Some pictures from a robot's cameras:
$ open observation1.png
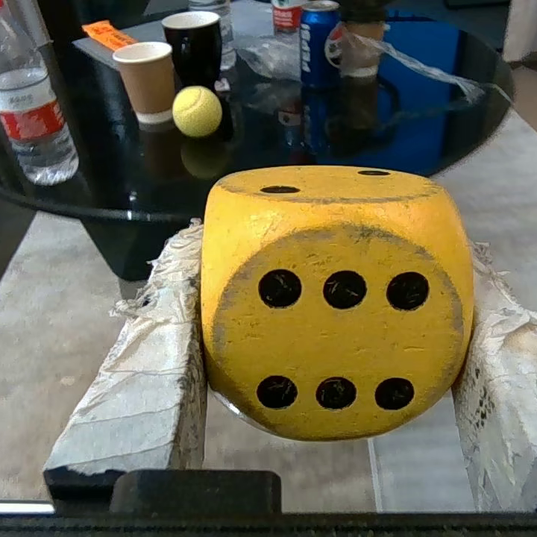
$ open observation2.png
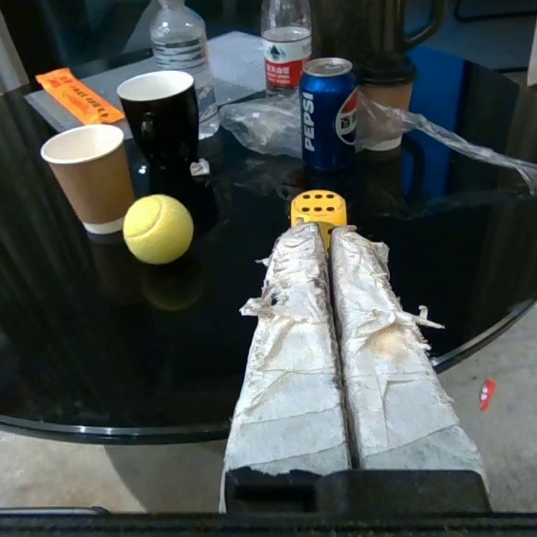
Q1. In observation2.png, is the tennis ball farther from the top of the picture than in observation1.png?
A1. Yes

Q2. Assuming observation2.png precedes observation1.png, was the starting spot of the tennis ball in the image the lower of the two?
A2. Yes

